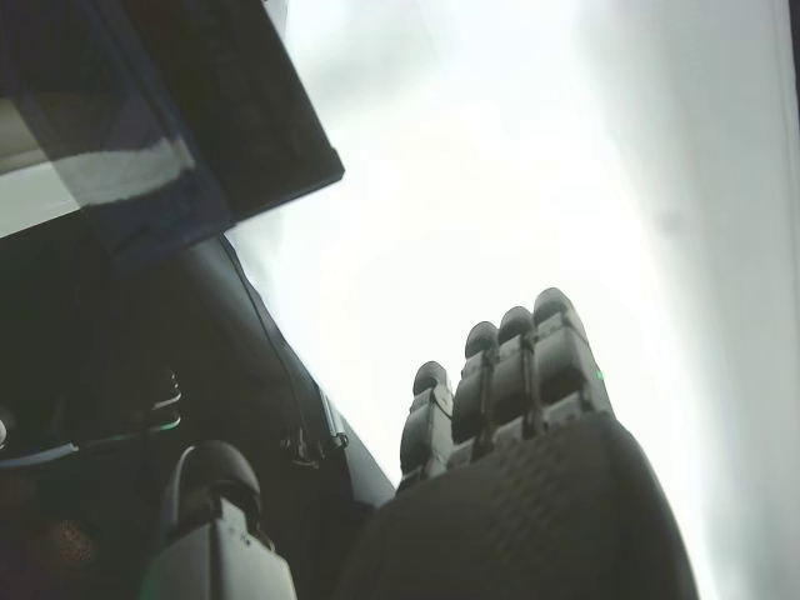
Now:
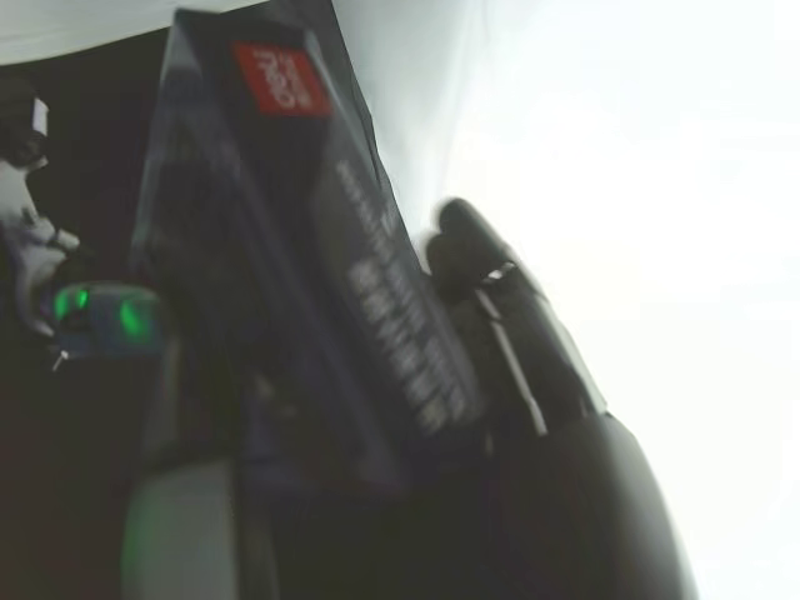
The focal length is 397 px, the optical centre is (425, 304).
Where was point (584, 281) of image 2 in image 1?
[396, 317]
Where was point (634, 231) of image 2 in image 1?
[405, 273]
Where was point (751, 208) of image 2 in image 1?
[447, 240]
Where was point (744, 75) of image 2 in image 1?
[410, 173]
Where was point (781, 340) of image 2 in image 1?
[500, 312]
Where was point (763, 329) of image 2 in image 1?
[489, 309]
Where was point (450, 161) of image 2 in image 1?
[293, 262]
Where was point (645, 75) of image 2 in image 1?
[370, 183]
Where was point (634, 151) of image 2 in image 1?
[384, 226]
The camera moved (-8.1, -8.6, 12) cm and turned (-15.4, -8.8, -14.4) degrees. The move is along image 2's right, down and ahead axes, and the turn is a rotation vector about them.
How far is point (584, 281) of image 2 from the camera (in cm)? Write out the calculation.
Same point in image 1: (396, 317)
Lens distortion: small
Without the rotation = (396, 317) rotated by (15.4, 8.8, 14.4) degrees = (468, 209)
Parallax in x = 468 - 584 = -116 px
Pixels from centre = 468 - 425 = 43 px
Depth = (focal length * move right - pixels from centre * move ahead) / parallax = (397 * (-8.1) - 43 * 12) / (-116) = (-3215.7 - 516) / (-116) = -3731.7 / (-116) = 32.2 cm
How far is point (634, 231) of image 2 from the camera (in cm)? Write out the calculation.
Same point in image 1: (405, 273)
Lens distortion: small
Without the rotation = (405, 273) rotated by (15.4, 8.8, 14.4) degrees = (490, 165)
Parallax in x = 490 - 634 = -144 px
Pixels from centre = 490 - 425 = 65 px
Depth = (focal length * move right - pixels from centre * move ahead) / parallax = (397 * (-8.1) - 65 * 12) / (-144) = (-3215.7 - 780) / (-144) = -3995.7 / (-144) = 27.7 cm
